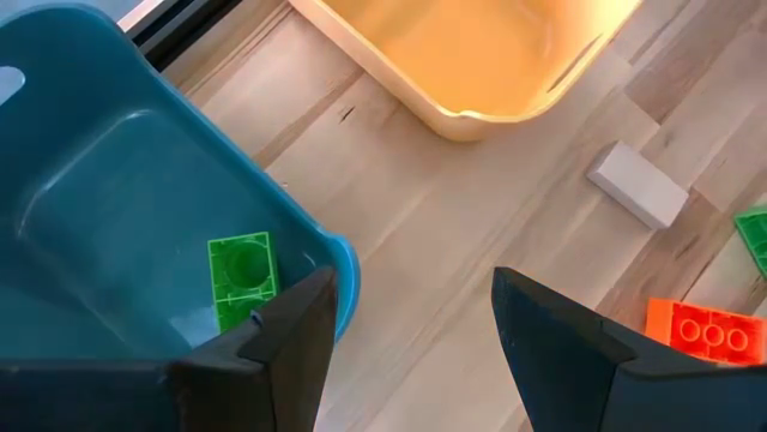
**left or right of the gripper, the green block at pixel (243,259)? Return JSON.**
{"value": "left"}

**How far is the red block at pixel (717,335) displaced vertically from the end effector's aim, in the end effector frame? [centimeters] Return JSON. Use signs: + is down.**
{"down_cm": 9.6}

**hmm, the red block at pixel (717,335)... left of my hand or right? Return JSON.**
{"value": "right"}

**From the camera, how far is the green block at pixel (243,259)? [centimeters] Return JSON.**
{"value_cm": 21.5}

